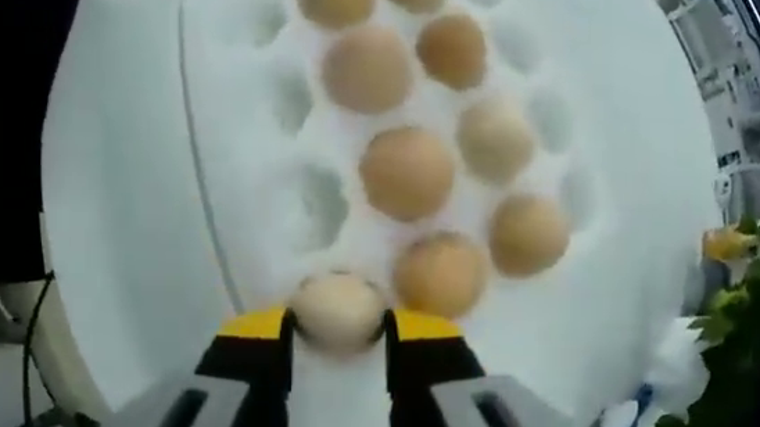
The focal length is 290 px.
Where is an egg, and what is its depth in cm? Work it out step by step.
Position in the image: (408, 171)
Endpoints: (395, 129), (421, 218)
Size in the image = sqrt((421 - 395)^2 + (218 - 129)^2) = 93 px
Real size ≈ 4.1 cm
Distance = focal length * real size / size in the image = 290 * 4.1 / 93 = 12.8 cm
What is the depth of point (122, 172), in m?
0.156
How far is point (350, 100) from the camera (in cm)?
13.3
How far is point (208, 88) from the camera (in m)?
0.136
